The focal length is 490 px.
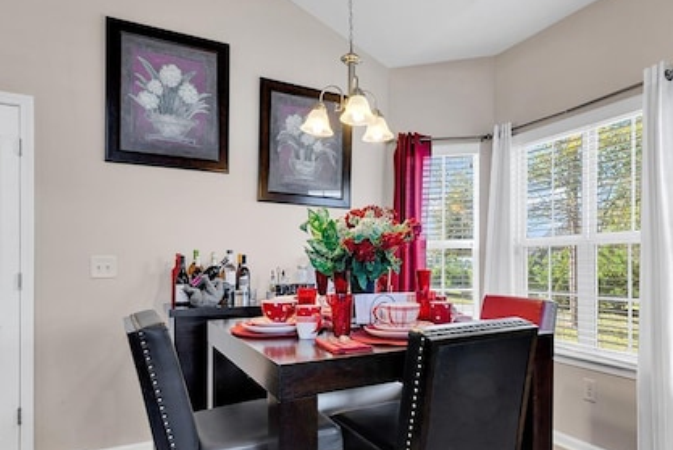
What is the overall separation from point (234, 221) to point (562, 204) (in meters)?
2.20

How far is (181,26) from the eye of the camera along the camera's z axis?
129 inches

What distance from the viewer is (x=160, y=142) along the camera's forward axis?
10.5 ft

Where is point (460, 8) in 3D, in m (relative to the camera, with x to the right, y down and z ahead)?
(0.80, -1.38, 3.05)

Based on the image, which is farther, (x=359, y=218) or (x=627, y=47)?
(x=627, y=47)

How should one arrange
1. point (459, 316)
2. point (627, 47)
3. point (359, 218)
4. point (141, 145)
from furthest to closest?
point (141, 145) → point (627, 47) → point (459, 316) → point (359, 218)

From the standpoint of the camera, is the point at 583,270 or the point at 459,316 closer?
the point at 459,316

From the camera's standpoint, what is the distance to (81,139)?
3.02m

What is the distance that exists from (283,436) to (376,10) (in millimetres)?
2875

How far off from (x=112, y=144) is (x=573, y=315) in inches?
119

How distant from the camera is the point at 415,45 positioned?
142 inches

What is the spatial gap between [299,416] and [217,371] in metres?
1.05

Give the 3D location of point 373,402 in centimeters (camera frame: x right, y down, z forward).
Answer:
(18, 81, 219)

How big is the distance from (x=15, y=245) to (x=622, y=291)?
3.41 metres

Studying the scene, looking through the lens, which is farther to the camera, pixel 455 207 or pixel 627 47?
pixel 455 207

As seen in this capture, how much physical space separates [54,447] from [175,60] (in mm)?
2363

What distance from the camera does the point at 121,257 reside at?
308 cm

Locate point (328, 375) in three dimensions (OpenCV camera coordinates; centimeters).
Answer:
(-2, 44, 143)

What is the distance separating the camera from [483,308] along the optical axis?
2540 mm

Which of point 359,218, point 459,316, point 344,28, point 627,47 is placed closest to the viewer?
point 359,218

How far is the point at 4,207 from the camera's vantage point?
2851 millimetres

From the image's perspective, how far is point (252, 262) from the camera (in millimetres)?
3409

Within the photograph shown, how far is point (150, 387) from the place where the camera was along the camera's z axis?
1499mm
